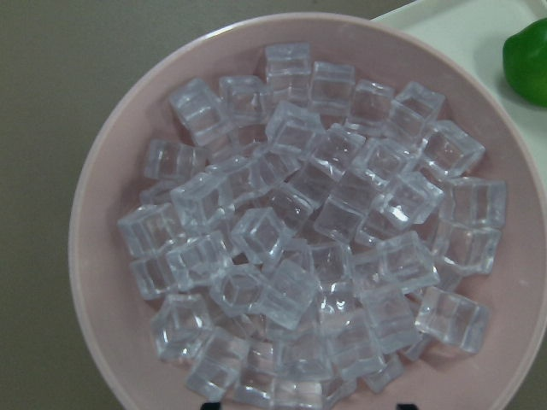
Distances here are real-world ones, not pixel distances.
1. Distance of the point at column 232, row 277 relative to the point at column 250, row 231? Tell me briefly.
Looks like 0.025 m.
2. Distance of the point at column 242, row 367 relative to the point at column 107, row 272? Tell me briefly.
Looks like 0.078 m.
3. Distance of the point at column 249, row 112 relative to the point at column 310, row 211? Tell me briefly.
Looks like 0.061 m.
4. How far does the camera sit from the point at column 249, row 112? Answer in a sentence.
The depth is 0.205 m.
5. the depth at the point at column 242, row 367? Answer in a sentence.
Its depth is about 0.191 m.
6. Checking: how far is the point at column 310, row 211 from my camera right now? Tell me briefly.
0.211 m.
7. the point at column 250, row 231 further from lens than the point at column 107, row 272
yes
